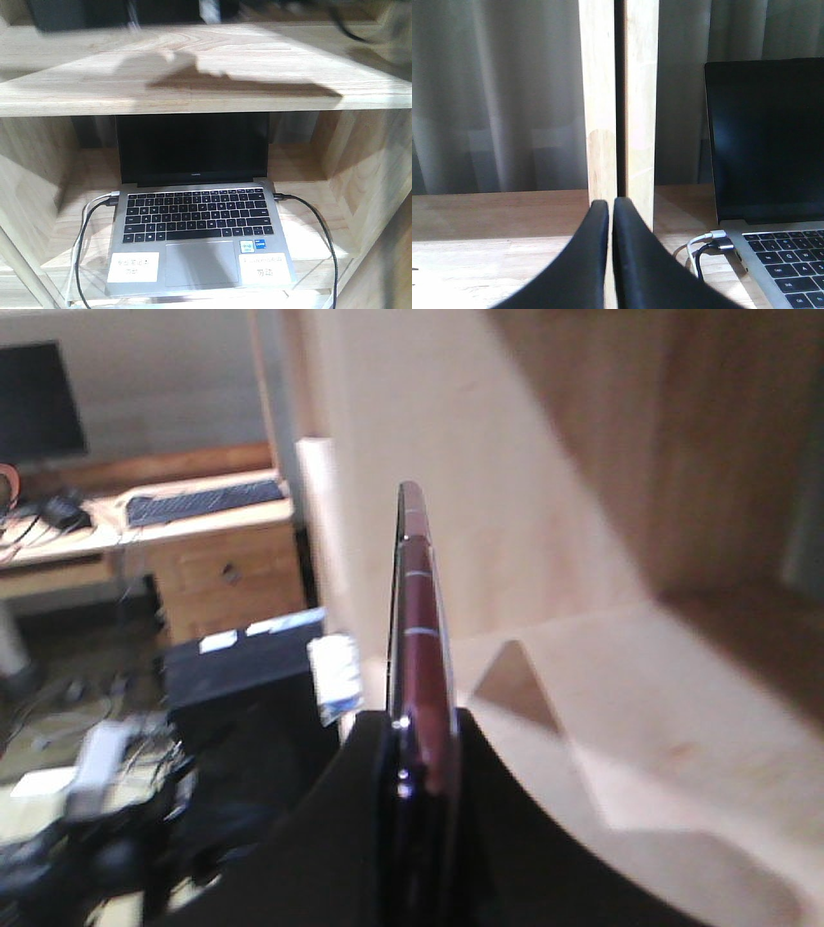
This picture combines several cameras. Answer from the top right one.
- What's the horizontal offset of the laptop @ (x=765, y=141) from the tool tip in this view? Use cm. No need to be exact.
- Approximately 21 centimetres to the right.
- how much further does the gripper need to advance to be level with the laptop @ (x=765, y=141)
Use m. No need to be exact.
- 0.29 metres along the approach axis.
